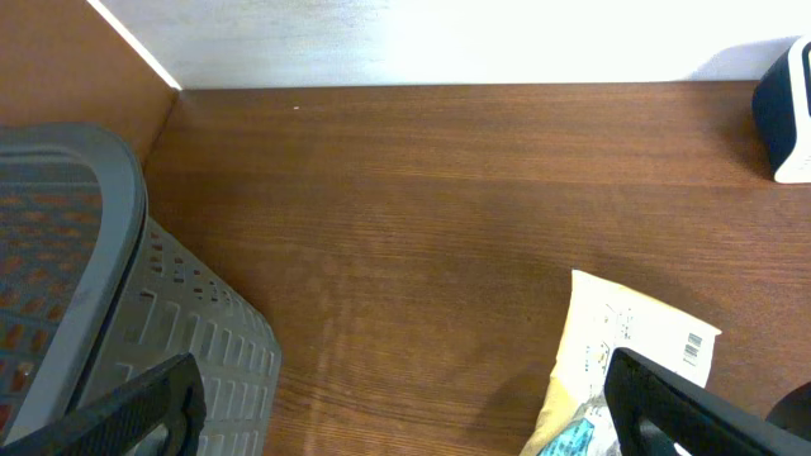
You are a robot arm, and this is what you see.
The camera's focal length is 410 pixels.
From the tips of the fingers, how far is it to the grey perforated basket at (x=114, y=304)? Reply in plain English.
Right now, the grey perforated basket is 149 mm from the gripper tips.
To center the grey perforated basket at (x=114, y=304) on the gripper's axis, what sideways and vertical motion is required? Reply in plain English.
In the end effector's frame, pointing the fingers straight at the grey perforated basket at (x=114, y=304) calls for a shift of 126 mm left and 34 mm down.
